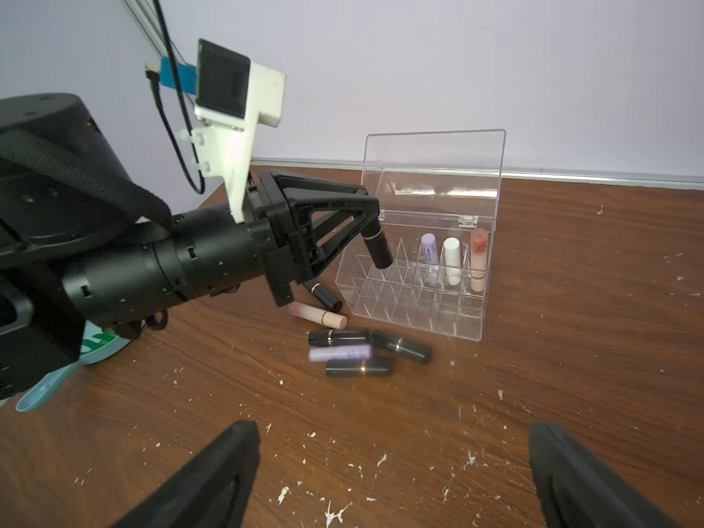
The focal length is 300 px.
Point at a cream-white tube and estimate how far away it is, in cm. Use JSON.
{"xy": [452, 261], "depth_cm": 36.8}
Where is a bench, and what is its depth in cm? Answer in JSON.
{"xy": [632, 368], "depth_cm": 31.4}
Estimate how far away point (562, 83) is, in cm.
41.2
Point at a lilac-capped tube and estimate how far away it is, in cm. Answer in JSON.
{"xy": [428, 248], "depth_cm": 37.2}
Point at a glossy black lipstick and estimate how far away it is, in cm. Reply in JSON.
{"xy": [377, 248], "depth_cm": 28.4}
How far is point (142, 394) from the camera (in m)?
0.428
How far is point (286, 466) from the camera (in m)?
0.328
